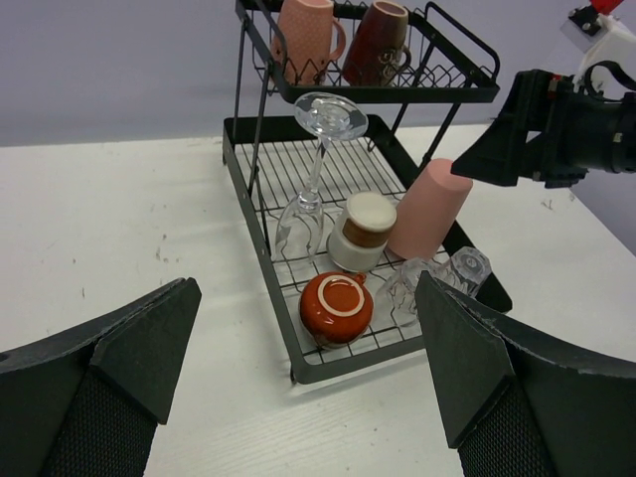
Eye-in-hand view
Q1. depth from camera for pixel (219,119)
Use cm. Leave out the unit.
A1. 67.8

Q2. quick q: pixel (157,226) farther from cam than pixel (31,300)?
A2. Yes.

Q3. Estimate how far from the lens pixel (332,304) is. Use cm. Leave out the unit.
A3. 40.5

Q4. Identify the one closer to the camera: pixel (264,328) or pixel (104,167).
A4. pixel (264,328)

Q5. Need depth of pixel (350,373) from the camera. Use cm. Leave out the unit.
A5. 45.3

